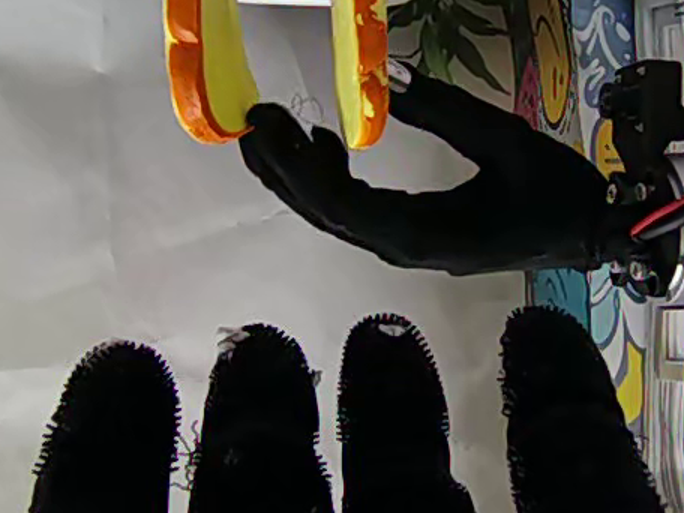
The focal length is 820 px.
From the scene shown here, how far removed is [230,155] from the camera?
99.3 cm

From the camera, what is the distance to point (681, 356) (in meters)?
1.443

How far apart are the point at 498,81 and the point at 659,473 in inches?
30.51

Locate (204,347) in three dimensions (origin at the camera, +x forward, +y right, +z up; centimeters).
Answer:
(94.9, -14.7, -9.7)

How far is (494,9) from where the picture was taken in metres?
1.210

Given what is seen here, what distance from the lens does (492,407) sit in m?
1.192

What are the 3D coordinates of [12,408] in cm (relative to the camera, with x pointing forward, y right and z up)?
(86.3, -31.7, -14.5)

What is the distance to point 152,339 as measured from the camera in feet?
3.033

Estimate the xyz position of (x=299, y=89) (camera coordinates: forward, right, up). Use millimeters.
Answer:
(1031, -51, 212)

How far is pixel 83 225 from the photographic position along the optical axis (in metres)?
0.913

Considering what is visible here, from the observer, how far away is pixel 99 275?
0.912 metres

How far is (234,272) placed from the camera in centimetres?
97.5

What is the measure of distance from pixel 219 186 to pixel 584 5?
2.413ft

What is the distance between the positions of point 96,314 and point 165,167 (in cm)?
17.8

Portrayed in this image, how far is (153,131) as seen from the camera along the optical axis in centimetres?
96.0
